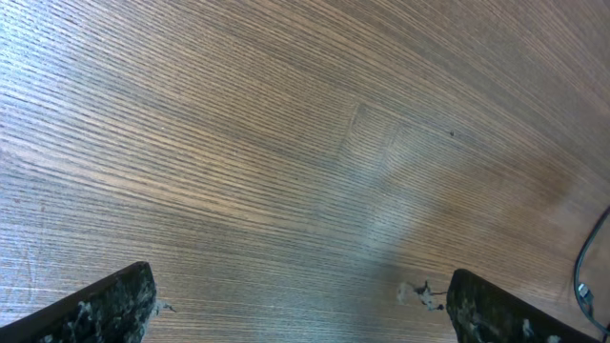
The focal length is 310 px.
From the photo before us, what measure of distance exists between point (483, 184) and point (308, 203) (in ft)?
0.550

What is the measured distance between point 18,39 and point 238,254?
5.87 inches

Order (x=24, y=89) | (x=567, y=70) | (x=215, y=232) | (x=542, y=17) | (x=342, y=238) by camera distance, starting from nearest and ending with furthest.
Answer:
(x=24, y=89)
(x=215, y=232)
(x=342, y=238)
(x=542, y=17)
(x=567, y=70)

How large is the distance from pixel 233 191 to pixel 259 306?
0.266 feet

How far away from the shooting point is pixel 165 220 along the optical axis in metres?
0.171

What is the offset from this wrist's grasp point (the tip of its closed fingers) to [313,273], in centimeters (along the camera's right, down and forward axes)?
(0.6, 3.7, 12.1)

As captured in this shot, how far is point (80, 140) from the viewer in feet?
0.488

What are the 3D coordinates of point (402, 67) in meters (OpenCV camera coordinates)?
(0.067, -0.073, 0.214)

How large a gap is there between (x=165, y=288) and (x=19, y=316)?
6.6 cm

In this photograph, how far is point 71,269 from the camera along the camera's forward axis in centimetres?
15.7

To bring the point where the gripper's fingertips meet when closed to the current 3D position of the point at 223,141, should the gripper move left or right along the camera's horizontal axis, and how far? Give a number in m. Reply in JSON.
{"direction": "left", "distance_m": 0.046}

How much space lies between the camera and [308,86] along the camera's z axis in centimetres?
18.9

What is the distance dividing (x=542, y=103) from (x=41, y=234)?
1.255 feet

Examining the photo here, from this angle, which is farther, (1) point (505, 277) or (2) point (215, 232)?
(1) point (505, 277)

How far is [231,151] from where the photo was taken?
0.178 meters

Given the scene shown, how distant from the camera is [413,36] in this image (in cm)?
21.2

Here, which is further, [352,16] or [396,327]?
[396,327]

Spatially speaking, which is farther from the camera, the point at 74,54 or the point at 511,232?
the point at 511,232

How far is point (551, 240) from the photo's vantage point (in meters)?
0.330

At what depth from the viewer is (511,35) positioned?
249 mm

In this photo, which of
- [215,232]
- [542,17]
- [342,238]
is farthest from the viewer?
[542,17]

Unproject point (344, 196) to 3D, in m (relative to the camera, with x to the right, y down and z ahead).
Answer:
(0.027, 0.017, 0.215)

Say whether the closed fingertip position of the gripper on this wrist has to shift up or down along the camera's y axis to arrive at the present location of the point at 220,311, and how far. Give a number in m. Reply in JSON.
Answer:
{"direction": "down", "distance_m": 0.054}

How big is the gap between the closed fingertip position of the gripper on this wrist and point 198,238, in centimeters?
10.5

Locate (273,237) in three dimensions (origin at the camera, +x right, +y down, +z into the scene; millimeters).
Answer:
(-21, 42, 199)

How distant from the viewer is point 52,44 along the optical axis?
0.452 feet

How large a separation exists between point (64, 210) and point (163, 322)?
84 millimetres
